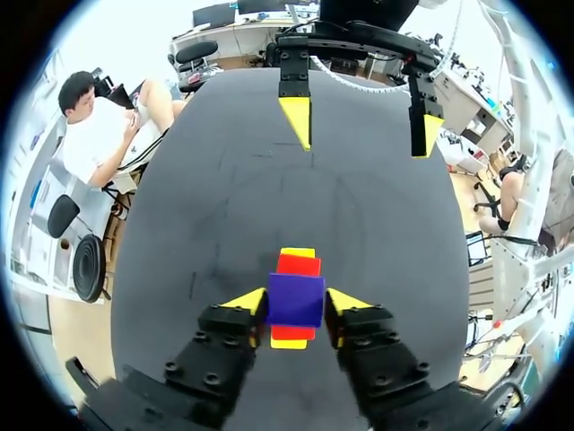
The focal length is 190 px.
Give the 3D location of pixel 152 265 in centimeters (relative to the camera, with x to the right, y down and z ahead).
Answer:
(-22.9, 7.3, 23.4)

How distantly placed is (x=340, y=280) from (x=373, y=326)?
18.2cm

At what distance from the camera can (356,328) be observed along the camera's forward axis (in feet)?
0.231

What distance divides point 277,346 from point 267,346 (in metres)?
0.095

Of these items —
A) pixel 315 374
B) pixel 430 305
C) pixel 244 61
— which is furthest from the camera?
pixel 244 61

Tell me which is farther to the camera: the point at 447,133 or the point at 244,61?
the point at 244,61

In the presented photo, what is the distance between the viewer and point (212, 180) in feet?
0.968

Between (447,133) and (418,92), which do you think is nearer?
(418,92)

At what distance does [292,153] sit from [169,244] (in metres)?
0.262

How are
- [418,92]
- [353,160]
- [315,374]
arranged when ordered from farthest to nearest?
[353,160] → [315,374] → [418,92]

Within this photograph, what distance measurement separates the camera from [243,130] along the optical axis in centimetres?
34.2

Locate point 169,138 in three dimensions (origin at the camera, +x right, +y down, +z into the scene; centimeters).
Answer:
(-29.1, -18.6, 33.4)

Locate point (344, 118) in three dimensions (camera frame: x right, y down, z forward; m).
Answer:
(0.110, -0.228, 0.371)

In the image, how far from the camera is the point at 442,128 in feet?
4.230

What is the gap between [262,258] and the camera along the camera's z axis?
0.253 meters

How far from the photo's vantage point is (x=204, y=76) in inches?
34.58

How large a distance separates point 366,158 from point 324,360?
0.345m

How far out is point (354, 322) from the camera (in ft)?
0.236

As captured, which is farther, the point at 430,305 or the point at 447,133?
the point at 447,133

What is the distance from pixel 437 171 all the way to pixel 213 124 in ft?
1.688

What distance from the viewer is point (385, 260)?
0.846 ft

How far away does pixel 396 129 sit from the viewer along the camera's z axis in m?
0.373

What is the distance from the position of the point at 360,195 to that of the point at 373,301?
168 mm
